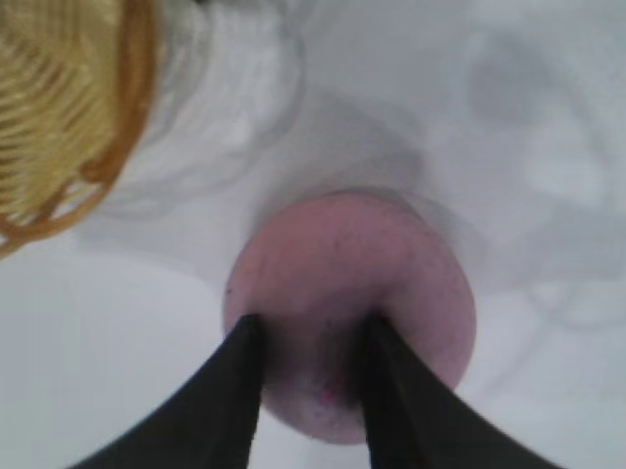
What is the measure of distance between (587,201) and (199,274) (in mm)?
135

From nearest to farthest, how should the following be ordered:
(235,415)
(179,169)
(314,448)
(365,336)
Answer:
1. (235,415)
2. (365,336)
3. (179,169)
4. (314,448)

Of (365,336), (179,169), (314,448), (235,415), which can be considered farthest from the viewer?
(314,448)

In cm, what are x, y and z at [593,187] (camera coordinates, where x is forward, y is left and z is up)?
(14.4, -7.9, 1.0)

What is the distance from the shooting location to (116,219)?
0.186m

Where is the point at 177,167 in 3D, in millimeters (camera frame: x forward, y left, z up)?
(176, 48, 20)

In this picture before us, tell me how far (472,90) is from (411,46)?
0.77 inches

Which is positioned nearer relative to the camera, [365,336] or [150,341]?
[365,336]

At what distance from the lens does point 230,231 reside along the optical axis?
0.608ft

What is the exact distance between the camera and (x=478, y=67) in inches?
4.91

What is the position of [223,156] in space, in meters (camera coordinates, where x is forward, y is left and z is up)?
(0.172, 0.032, 0.023)

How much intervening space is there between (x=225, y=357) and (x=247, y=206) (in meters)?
0.088

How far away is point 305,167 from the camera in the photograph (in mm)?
159

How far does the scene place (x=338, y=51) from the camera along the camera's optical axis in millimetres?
128

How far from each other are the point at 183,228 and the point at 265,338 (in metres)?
0.075

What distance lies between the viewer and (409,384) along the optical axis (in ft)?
0.293

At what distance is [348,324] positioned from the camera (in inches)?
4.87

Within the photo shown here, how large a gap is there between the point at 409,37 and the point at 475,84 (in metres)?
0.021

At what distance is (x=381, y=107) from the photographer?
0.134m

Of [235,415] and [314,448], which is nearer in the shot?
[235,415]

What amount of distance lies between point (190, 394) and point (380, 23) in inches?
3.65

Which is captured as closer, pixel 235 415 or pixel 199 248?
pixel 235 415

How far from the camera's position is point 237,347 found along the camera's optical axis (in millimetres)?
102
